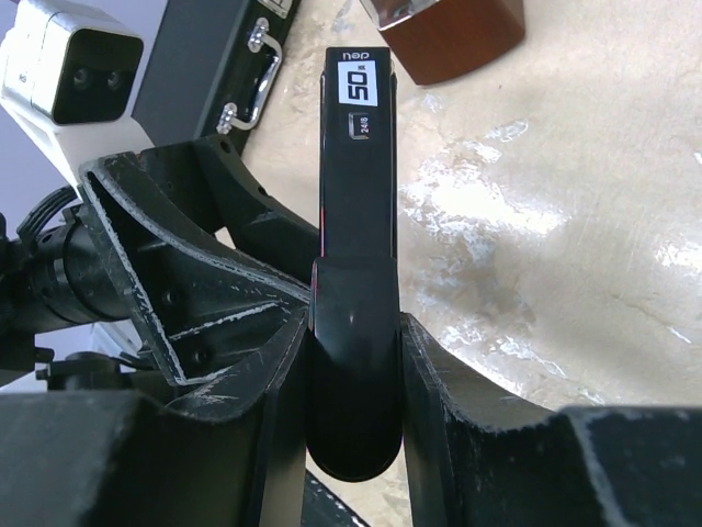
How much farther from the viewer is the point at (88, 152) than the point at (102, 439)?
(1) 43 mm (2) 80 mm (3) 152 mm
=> (3)
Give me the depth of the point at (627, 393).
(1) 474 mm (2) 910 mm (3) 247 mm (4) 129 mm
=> (3)
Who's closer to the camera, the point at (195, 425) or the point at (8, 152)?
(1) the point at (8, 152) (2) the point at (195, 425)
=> (2)
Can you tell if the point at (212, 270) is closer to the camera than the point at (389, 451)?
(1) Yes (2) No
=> (2)
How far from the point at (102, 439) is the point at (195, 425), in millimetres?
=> 12 mm
